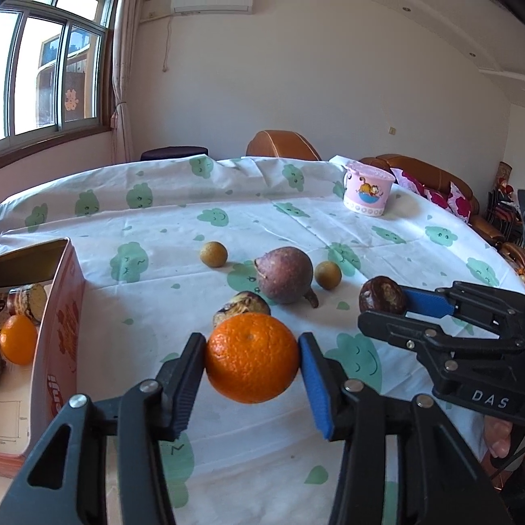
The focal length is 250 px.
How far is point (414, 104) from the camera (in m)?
1.898
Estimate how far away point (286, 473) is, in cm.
9.9
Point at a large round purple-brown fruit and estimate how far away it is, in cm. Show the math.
Location: (284, 274)
Opposite edges: (281, 247), (289, 304)
Apparent size = √((289 − 281)² + (304 − 247)²) = 58 px
Physical size ≈ 4.6 cm
Distance = focal length × physical size / apparent size = 250 × 4.6 / 58 = 19.8 cm
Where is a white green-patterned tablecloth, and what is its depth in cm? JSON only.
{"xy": [177, 210], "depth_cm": 35.3}
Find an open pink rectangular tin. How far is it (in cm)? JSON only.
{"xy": [64, 307], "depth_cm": 14.1}
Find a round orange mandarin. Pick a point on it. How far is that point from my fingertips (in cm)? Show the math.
Where the fingertips would meet: pixel (251, 340), depth ≈ 13.1 cm
Round orange mandarin: pixel (252, 357), depth ≈ 10.1 cm
Ahead = object depth − fingertip depth = 10.1 − 13.1 = -3.0 cm
Right of the fingertips ≈ 0.1 cm
Down from the fingertips ≈ 0.0 cm
Straight-line distance = √(ahead² + right² + down²) = √((-3.0)² + 0.1² + 0.0²) = 3.0 cm
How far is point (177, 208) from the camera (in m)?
0.358
